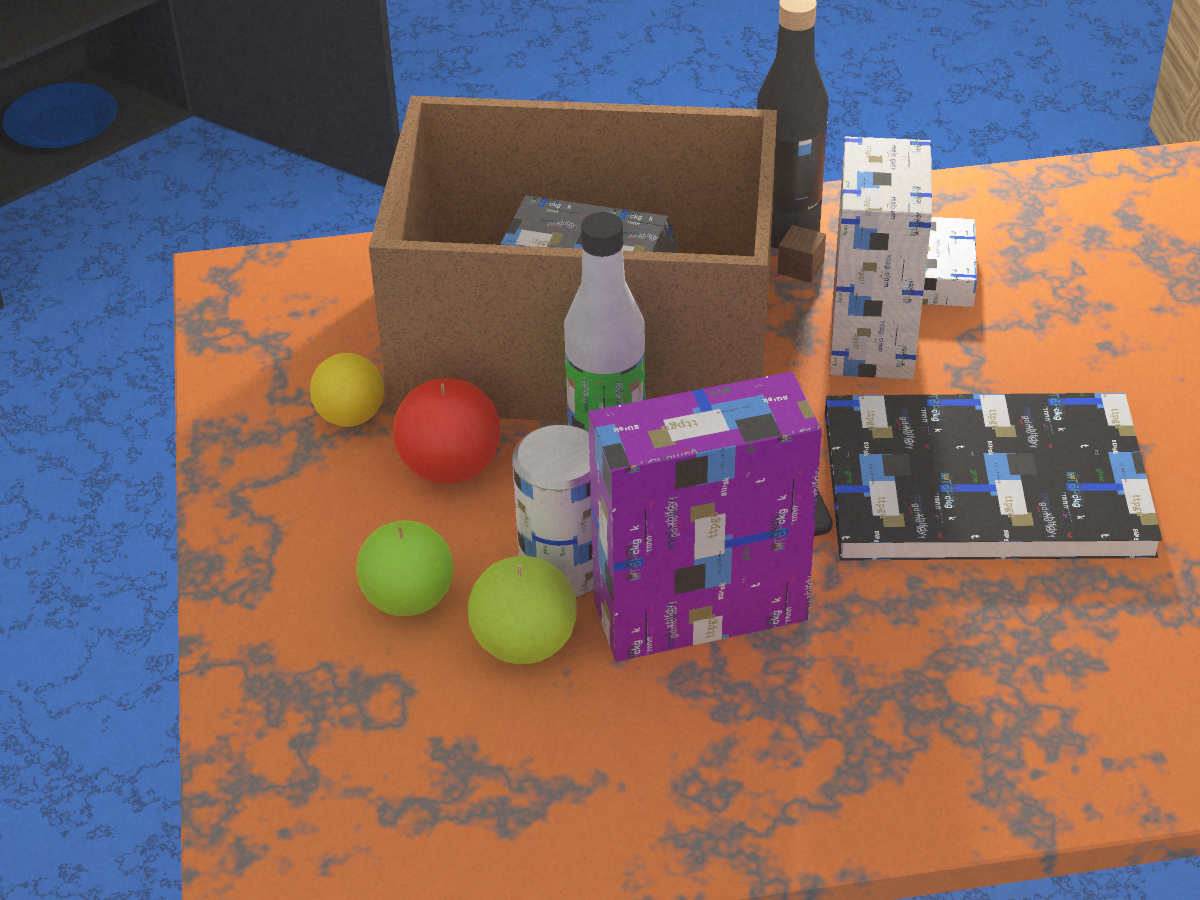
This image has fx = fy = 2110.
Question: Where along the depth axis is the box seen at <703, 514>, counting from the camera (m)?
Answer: 1.43 metres

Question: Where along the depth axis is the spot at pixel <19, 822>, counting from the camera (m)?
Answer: 2.19 metres

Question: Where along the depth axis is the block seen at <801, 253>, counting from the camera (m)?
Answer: 1.80 metres

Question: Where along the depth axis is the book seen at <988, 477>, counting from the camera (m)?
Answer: 1.61 metres

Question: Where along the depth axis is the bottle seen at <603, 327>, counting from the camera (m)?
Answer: 1.54 metres

